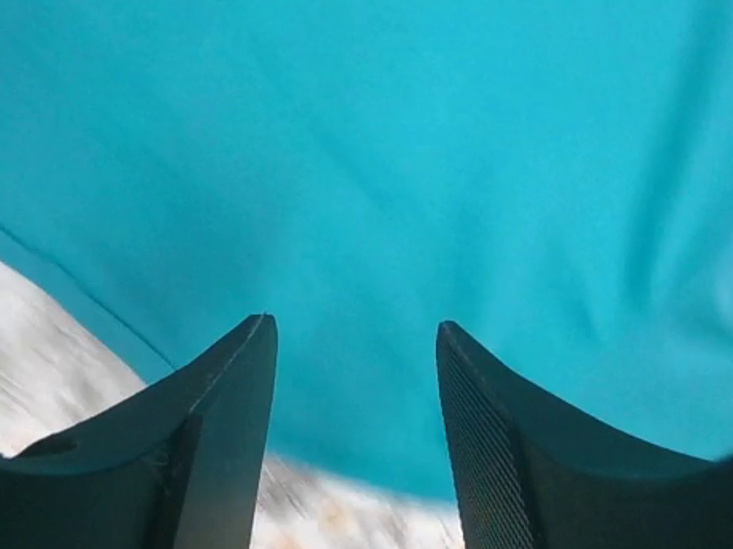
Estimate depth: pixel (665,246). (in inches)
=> It's about 10.7 inches away.
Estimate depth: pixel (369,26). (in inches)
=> It's about 8.8 inches away.
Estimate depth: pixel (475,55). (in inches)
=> It's about 9.2 inches away.
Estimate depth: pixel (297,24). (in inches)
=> It's about 8.6 inches away.
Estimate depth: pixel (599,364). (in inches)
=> It's about 11.4 inches away.
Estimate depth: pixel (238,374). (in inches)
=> It's about 4.3 inches away.
